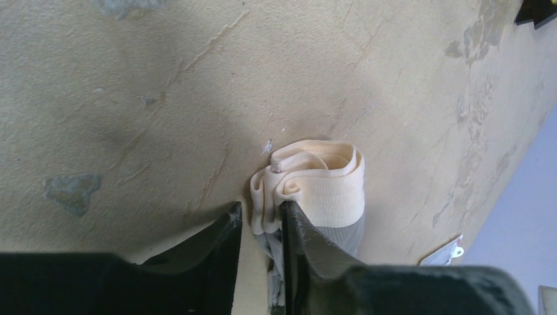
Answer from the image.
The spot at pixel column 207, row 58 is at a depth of 0.112 meters.
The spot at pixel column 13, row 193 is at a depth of 0.090 meters.
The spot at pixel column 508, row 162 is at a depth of 0.549 meters.
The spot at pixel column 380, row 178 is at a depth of 0.242 meters.
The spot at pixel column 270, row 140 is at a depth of 0.148 meters.
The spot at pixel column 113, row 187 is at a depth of 0.109 meters.
